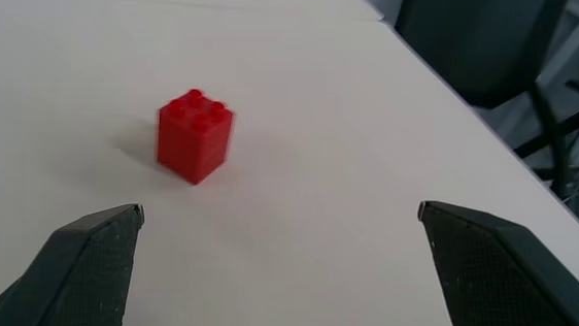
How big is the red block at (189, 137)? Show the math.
Actual span ≈ 4.8 cm
Edge pixels: (170, 168), (213, 101)
Span in pixels = sqrt((213 - 170)^2 + (168 - 101)^2) = 80 px
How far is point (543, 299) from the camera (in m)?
0.061
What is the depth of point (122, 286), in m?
0.088
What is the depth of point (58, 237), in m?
0.073
